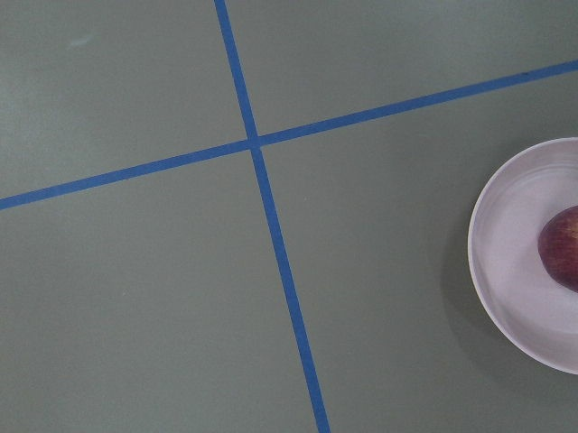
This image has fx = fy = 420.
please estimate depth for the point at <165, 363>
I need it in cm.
I'd estimate 37.2 cm.
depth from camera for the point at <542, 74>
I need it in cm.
Its depth is about 39.8 cm.
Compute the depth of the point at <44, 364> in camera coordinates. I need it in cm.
Its depth is about 37.4 cm.
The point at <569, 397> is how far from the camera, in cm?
Roughly 36.1 cm from the viewpoint.
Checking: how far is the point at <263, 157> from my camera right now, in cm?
It's about 39.4 cm away.
